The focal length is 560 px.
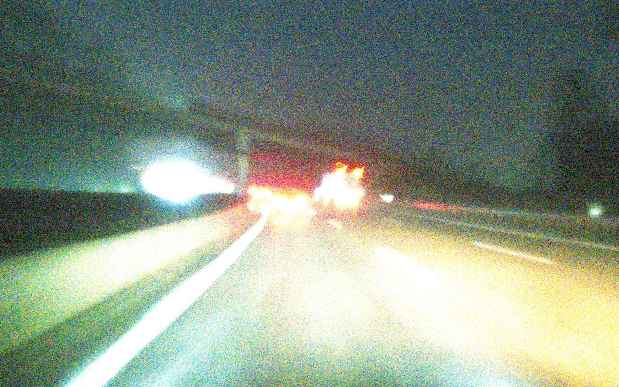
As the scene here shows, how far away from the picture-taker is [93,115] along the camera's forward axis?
1561 inches

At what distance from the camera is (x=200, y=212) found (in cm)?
1920

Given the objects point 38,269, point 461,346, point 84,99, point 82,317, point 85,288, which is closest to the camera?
point 461,346

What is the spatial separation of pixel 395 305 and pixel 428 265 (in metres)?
4.94

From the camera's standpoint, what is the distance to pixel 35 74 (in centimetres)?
3328

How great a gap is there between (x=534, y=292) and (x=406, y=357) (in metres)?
4.48

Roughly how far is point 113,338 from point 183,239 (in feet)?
27.7

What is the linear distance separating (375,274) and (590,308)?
14.1 ft

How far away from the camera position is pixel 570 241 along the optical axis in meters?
20.3

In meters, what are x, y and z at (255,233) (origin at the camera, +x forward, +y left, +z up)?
(22.17, 2.14, -1.51)

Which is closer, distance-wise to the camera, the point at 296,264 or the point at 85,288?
the point at 85,288

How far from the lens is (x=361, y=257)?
14302 mm

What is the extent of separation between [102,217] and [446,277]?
21.7 feet

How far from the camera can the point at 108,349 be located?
5.52 meters

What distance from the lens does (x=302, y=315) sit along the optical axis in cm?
717

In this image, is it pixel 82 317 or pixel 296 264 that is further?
pixel 296 264

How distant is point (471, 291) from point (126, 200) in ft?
30.5

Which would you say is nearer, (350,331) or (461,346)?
(461,346)

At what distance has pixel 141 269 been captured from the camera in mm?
10148

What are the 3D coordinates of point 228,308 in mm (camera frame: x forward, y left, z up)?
(7576, 1085, -1476)

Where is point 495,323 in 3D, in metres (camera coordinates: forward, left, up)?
(6.96, -2.30, -1.53)

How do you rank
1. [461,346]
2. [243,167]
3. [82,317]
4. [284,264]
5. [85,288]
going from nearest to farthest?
[461,346]
[82,317]
[85,288]
[284,264]
[243,167]

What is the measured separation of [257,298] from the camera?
8474 millimetres
